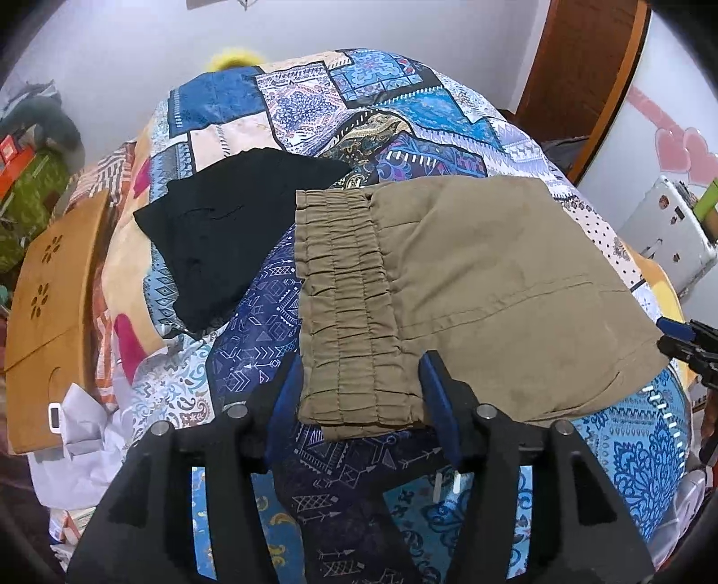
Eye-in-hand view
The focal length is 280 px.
distance camera the bed at column 251, row 324
A: 8.9 cm B: 39.5 cm C: 18.8 cm D: 4.3 cm
C
What's the depth to pixel column 235, row 185?
A: 66.0 cm B: 34.5 cm
B
Farther one, pixel column 431, row 367 or pixel column 383, row 116?
A: pixel column 431, row 367 B: pixel column 383, row 116
B
What is the depth value of pixel column 553, row 392?
A: 1.3 cm B: 5.1 cm C: 2.6 cm D: 10.1 cm
D
Pixel column 476, row 380 and pixel column 139, row 191: which one is nearer to the camera?
A: pixel column 476, row 380 B: pixel column 139, row 191
A
What's the camera's distance to pixel column 519, row 385?
A: 4.3 cm B: 10.7 cm C: 16.9 cm D: 6.8 cm
B
